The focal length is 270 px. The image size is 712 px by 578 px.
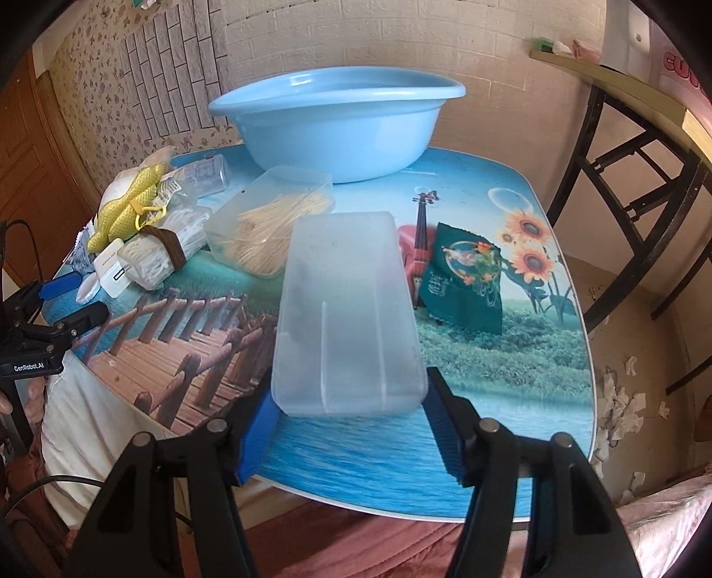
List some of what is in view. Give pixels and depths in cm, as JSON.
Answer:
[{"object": "blue basin", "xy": [337, 129], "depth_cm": 17.0}, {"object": "green packet", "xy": [465, 284], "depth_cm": 15.0}, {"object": "frosted plastic box", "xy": [347, 311], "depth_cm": 11.7}, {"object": "worktop", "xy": [511, 369], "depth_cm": 12.4}]

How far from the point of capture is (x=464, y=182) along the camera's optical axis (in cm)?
23.8

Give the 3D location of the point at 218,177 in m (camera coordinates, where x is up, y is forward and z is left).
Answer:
(0.124, 0.232, 0.136)

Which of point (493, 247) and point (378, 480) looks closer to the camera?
point (378, 480)

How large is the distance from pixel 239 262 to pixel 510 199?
0.812 ft

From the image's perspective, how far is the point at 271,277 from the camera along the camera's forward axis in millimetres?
169

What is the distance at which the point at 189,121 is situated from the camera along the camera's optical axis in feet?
2.54

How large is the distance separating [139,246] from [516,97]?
83.7 cm

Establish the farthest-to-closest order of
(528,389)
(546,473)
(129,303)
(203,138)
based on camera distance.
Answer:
1. (203,138)
2. (129,303)
3. (528,389)
4. (546,473)

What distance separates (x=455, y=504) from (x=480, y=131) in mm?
826

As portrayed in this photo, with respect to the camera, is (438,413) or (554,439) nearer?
(554,439)

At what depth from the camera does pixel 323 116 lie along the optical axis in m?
0.16

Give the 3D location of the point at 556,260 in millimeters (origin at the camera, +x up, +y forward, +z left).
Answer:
(32, 172, -162)

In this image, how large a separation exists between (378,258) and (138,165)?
65.05 inches

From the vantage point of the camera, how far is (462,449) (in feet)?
0.22

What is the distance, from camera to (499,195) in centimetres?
22.6

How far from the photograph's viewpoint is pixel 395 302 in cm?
11.9

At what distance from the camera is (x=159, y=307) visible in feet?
0.52
